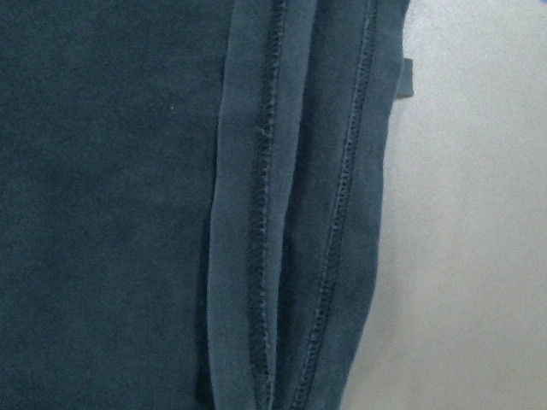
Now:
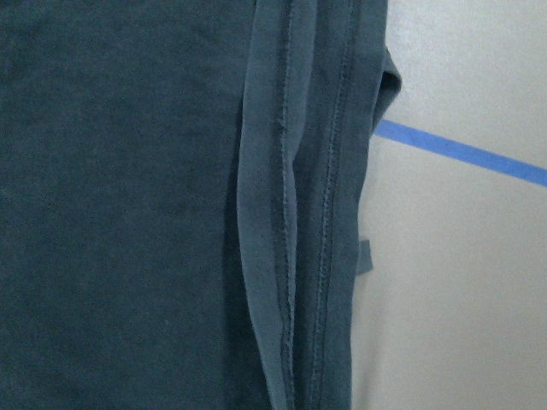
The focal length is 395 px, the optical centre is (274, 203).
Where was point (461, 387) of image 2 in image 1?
[501, 240]
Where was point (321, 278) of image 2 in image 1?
[358, 85]
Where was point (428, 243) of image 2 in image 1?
[478, 77]
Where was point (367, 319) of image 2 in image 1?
[403, 151]
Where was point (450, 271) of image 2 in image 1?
[501, 111]
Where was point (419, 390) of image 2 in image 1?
[455, 238]
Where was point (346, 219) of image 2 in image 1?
[391, 27]
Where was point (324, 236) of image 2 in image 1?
[365, 39]
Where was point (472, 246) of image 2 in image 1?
[526, 87]
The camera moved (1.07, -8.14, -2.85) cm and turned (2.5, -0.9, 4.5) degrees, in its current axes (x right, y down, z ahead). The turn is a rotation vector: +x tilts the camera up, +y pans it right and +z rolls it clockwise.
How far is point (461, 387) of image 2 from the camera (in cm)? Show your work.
In image 1: (501, 240)
Lens distortion: small
Corrected for the turn = (501, 240) rotated by (-2.5, 0.9, -4.5) degrees = (513, 239)
Shift in y = 239 - 387 = -148 px
Pixels from centre = 239 - 203 = 36 px
Depth = (focal length * move down - pixels from centre * move ahead) / shift = (395 * (-8.14) - 36 * (-2.85)) / (-148) = (-3215.3 - (-102.6)) / (-148) = -3112.7 / (-148) = 21.0 cm
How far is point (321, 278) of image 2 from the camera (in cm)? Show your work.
In image 1: (358, 85)
Lens distortion: small
Corrected for the turn = (358, 85) rotated by (-2.5, 0.9, -4.5) degrees = (355, 97)
Shift in y = 97 - 278 = -181 px
Pixels from centre = 97 - 203 = -106 px
Depth = (focal length * move down - pixels from centre * move ahead) / shift = (395 * (-8.14) - (-106) * (-2.85)) / (-181) = (-3215.3 - 302.1) / (-181) = -3517.4 / (-181) = 19.4 cm
